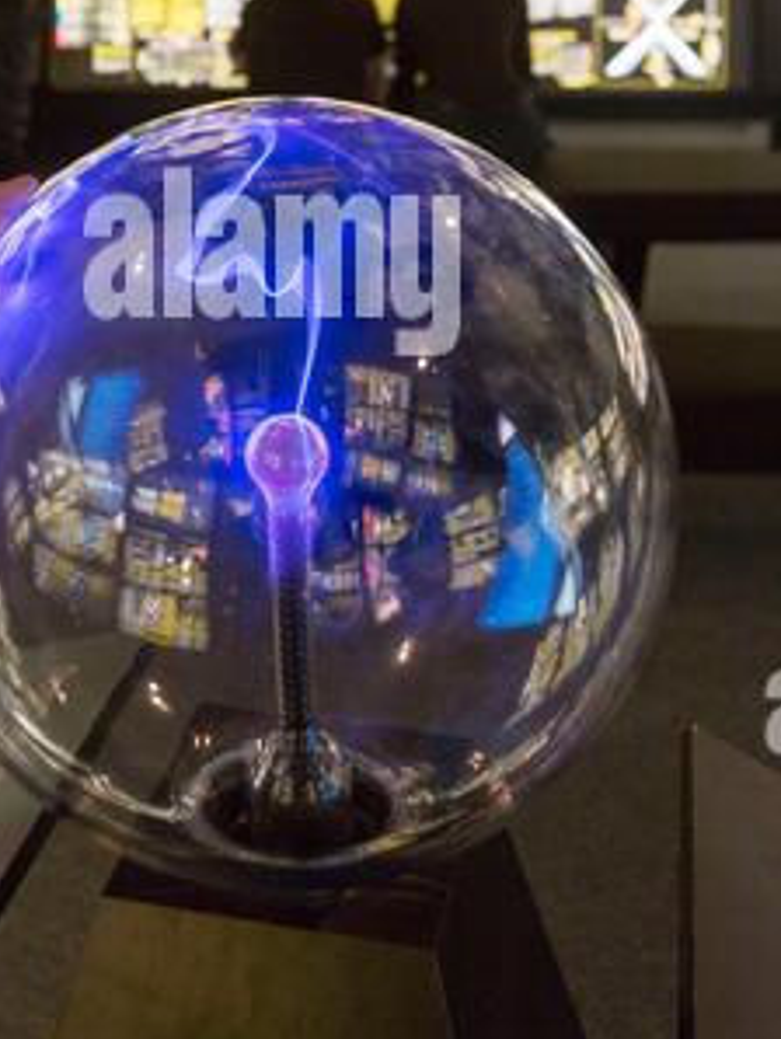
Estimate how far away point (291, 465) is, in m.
0.585
